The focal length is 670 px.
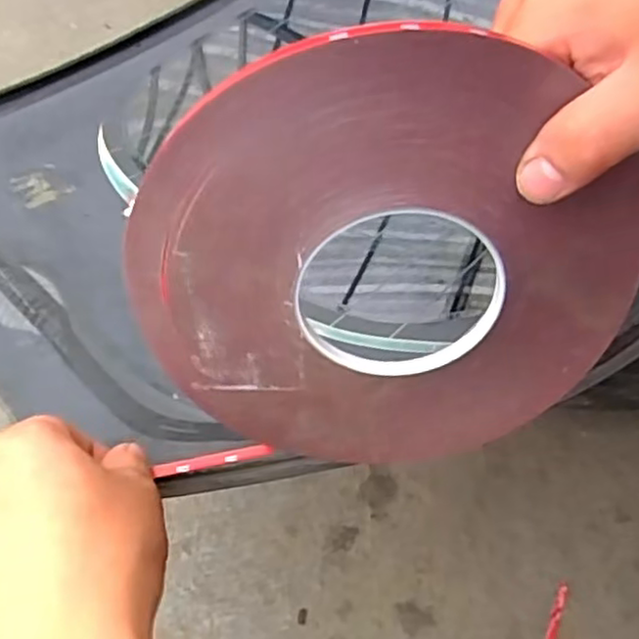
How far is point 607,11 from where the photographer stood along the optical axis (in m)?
0.198

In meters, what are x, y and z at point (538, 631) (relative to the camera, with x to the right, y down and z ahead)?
(0.167, 0.235, 0.522)

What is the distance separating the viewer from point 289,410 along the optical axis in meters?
0.295

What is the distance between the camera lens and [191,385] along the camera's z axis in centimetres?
28.8

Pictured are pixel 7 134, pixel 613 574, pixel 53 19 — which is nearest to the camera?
pixel 7 134

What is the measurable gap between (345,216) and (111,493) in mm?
121

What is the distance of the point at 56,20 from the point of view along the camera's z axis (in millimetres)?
885

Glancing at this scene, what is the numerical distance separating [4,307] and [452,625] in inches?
15.49

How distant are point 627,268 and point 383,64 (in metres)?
0.134

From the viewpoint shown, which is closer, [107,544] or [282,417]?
[107,544]

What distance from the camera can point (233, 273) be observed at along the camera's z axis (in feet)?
0.809

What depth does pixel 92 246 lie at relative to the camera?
1.338 feet

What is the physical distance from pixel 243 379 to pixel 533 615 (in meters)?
0.372

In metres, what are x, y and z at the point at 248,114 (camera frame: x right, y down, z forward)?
(-0.022, -0.064, 0.208)

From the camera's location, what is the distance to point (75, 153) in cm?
45.4

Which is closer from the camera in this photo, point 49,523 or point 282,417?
point 49,523

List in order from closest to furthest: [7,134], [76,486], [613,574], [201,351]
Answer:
[76,486] → [201,351] → [7,134] → [613,574]

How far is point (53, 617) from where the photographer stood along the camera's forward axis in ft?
0.657

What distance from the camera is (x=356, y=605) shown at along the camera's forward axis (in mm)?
547

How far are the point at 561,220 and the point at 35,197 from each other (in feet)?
1.065

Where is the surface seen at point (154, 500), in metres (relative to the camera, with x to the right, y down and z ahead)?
(-0.057, 0.063, 0.252)

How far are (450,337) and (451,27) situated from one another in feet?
0.679

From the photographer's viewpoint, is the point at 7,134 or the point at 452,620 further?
the point at 452,620
